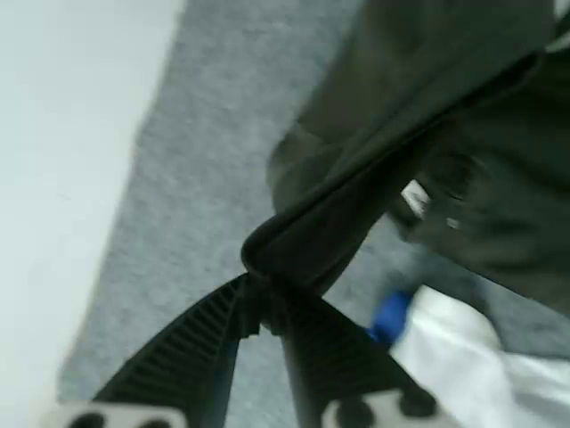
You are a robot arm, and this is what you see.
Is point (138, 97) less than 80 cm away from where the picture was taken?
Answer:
Yep.
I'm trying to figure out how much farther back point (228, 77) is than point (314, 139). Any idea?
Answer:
5.8 cm.
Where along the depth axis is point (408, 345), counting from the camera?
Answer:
23.0 cm.
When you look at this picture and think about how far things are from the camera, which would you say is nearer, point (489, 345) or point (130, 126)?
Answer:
Point (489, 345).
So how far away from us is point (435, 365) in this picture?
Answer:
23.2 cm.
